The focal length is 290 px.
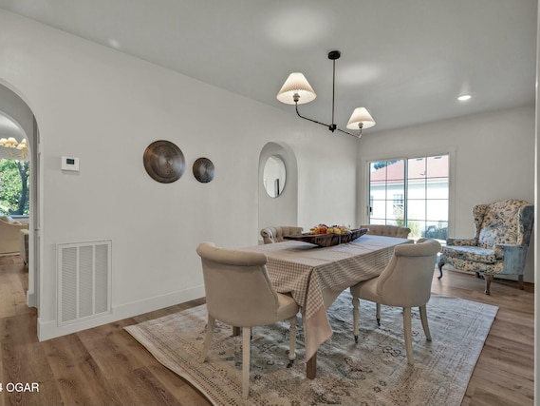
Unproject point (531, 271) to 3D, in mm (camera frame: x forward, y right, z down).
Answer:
(4223, 3800, 991)

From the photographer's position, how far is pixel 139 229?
9.83 ft

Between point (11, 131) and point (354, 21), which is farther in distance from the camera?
point (11, 131)

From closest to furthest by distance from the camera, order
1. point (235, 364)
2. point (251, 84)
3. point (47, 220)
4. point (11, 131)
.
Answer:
point (235, 364)
point (47, 220)
point (251, 84)
point (11, 131)

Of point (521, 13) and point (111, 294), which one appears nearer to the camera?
point (521, 13)

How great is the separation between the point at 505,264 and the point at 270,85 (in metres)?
3.71

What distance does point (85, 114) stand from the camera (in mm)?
2657

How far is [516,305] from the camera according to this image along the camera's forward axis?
3262 mm

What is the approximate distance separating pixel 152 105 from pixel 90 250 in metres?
1.57

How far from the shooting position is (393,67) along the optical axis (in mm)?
3068

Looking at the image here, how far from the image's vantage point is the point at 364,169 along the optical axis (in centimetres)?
603

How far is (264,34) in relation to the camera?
99.6 inches

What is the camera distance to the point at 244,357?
5.75ft

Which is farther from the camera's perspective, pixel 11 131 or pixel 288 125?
pixel 11 131

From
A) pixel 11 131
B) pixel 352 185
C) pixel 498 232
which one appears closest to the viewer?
pixel 498 232

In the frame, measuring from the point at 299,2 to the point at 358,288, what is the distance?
7.27 feet

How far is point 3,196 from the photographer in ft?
26.6

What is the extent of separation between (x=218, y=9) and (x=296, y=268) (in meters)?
2.01

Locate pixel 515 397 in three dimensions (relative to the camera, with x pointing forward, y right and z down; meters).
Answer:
(1.74, 1.47, 1.16)

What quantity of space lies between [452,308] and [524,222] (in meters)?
1.81

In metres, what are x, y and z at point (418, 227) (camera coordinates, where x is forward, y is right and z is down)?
(5.40, 2.76, 0.46)

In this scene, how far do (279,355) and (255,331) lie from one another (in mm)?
451

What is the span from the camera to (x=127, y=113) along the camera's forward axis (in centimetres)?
291
